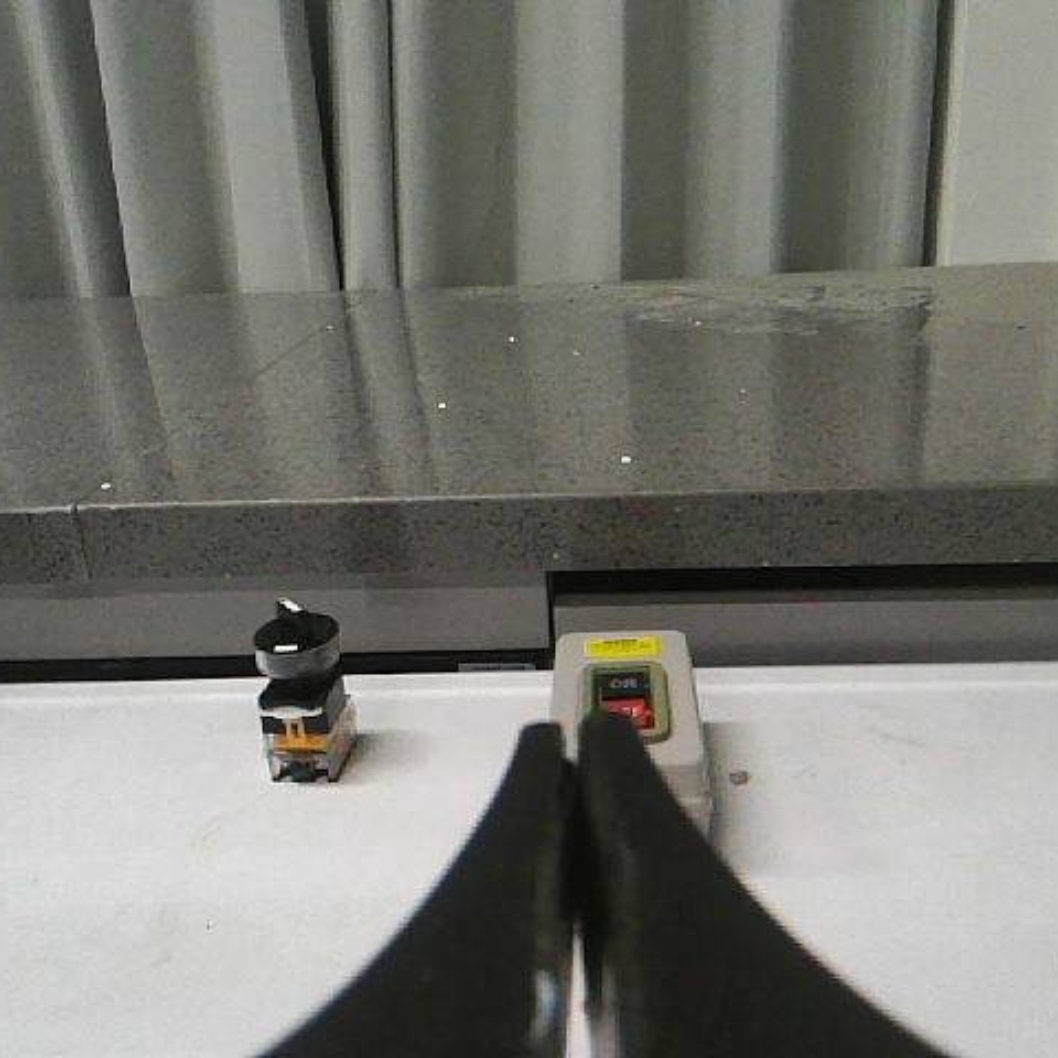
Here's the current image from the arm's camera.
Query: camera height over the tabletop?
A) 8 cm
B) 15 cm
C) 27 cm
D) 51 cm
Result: C
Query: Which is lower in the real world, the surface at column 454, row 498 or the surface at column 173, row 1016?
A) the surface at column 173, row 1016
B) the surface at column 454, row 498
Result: A
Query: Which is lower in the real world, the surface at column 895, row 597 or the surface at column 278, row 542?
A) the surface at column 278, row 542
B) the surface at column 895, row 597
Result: B
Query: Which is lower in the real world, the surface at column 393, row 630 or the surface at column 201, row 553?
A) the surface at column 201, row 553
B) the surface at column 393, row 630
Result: B
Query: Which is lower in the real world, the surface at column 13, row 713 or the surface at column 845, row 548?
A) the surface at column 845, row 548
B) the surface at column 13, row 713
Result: B
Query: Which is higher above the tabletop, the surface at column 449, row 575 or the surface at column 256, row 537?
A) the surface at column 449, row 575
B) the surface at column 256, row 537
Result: B
